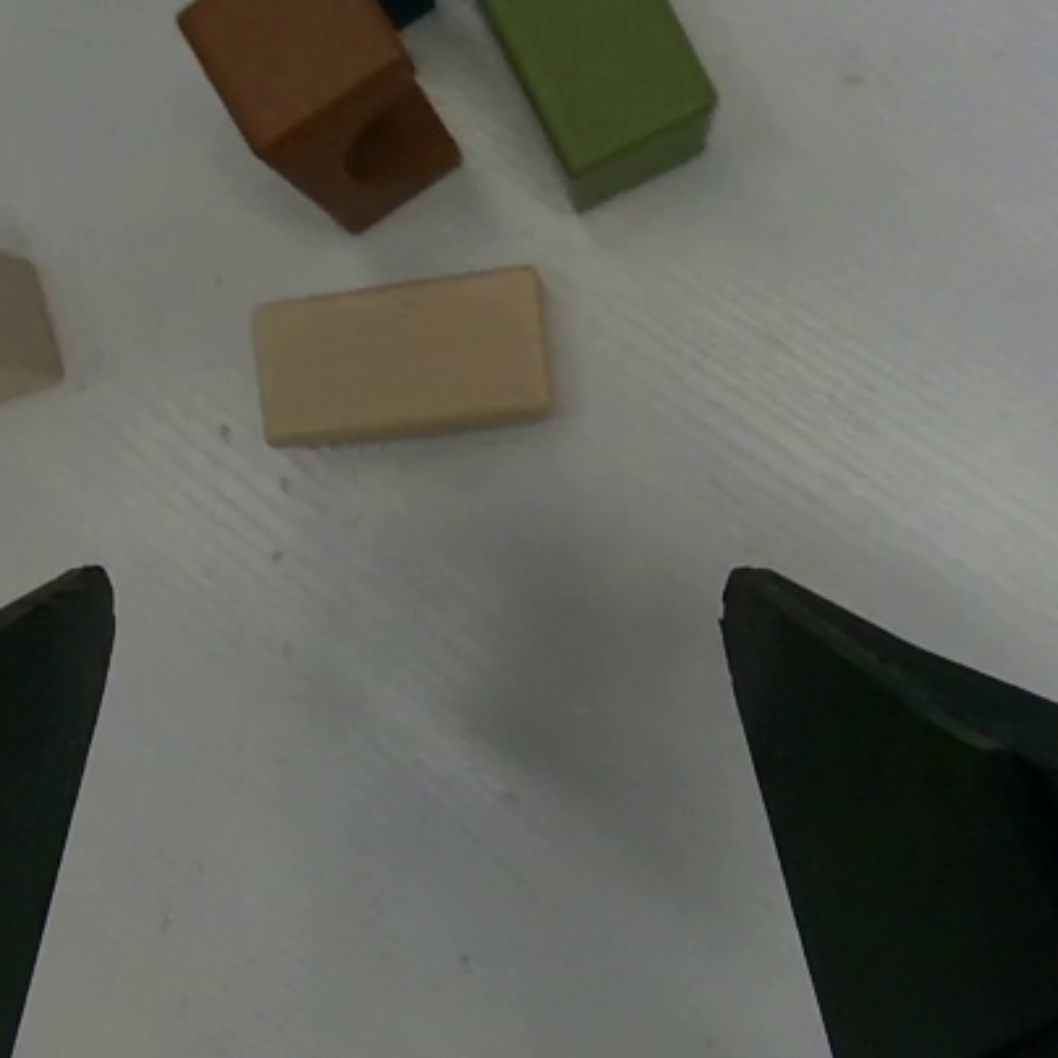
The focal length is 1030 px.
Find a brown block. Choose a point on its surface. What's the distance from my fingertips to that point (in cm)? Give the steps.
Where the fingertips would meet: at (425, 572), depth ≈ 14.9 cm
Brown block: at (294, 40), depth ≈ 16.3 cm
Ahead = object depth - fingertip depth = 16.3 - 14.9 = 1.4 cm
Right of the fingertips ≈ -2.1 cm
Down from the fingertips ≈ -8.3 cm
Total distance = √(ahead² + right² + down²) = √(1.4² + (-2.1)² + (-8.3)²) = 8.7 cm
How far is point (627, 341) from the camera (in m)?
0.209
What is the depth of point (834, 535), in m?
0.201
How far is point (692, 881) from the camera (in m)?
0.205
